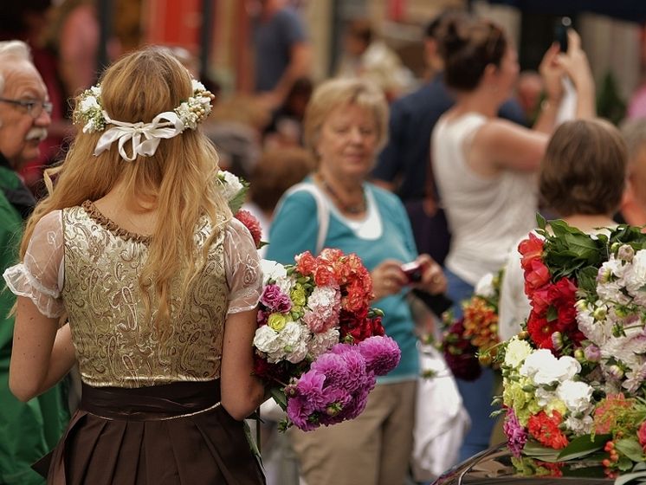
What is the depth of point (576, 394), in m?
6.984
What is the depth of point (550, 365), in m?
7.125
